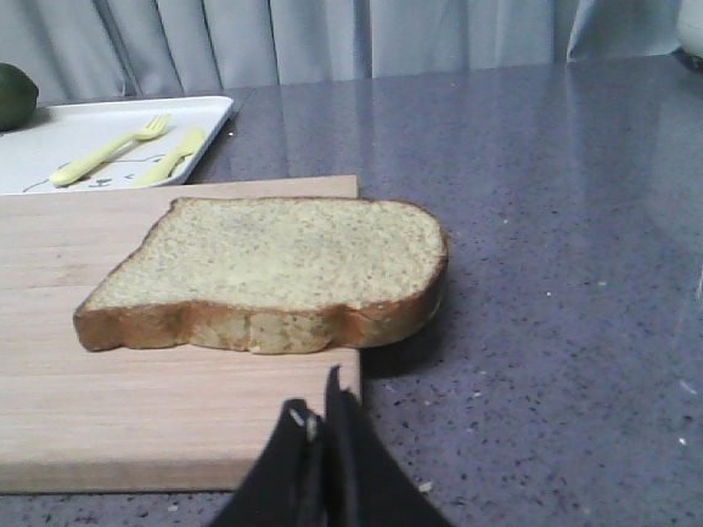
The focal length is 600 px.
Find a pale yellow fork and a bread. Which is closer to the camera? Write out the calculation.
Pale yellow fork: at (68, 173), depth ≈ 45.9 cm
Bread: at (304, 274), depth ≈ 24.7 cm
Depths: 24.7 < 45.9
Closer: bread
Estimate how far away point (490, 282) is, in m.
0.292
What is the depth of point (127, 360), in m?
0.233
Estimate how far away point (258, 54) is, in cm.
71.8
